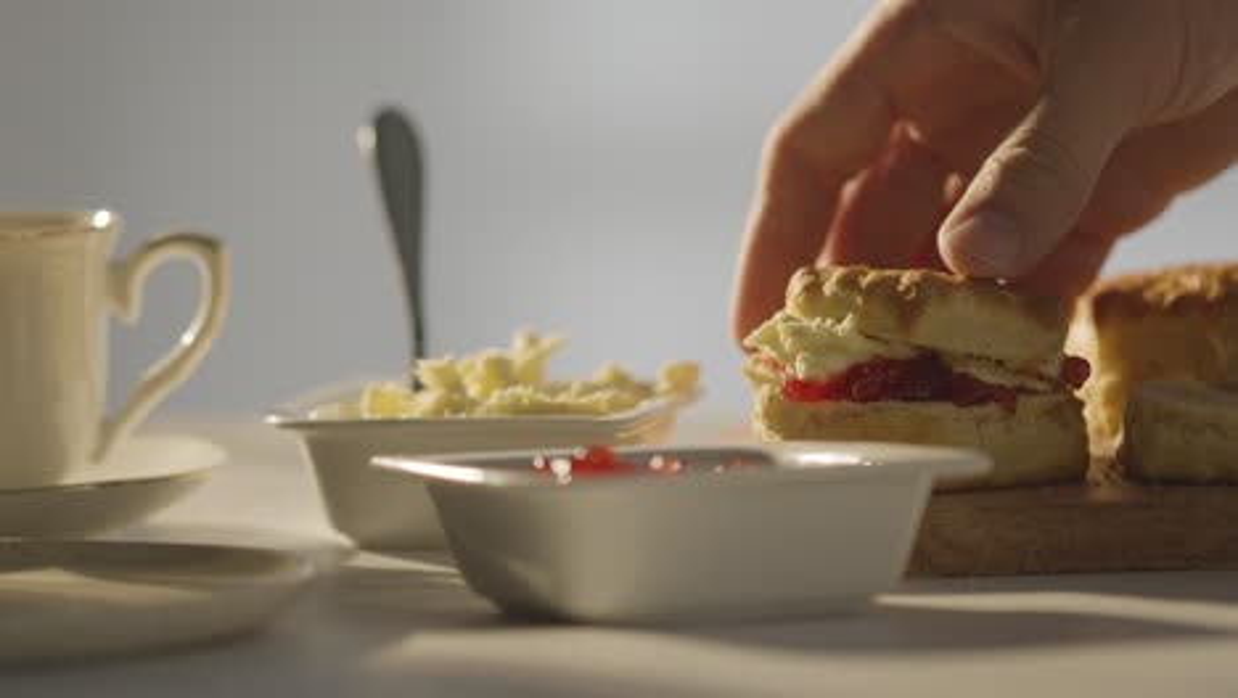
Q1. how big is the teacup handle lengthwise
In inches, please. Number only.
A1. 2.0

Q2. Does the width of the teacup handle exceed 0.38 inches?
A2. yes

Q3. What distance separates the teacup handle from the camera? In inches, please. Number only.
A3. 29.3

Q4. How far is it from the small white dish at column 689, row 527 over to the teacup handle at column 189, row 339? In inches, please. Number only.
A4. 8.2

